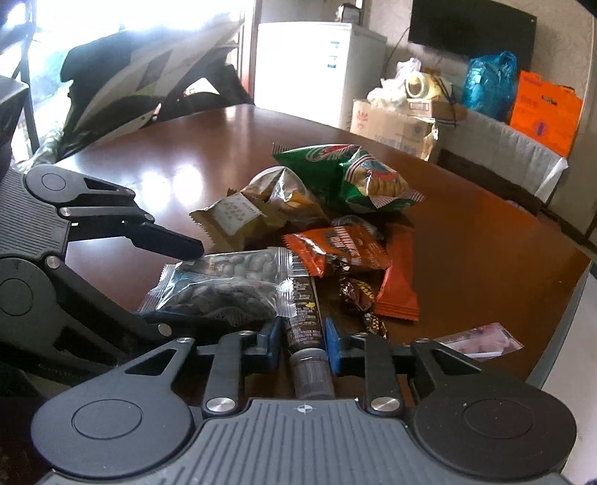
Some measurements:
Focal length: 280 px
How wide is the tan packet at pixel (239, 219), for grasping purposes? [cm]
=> Probably around 5.5 cm.
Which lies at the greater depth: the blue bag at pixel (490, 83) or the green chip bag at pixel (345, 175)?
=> The farther one is the blue bag.
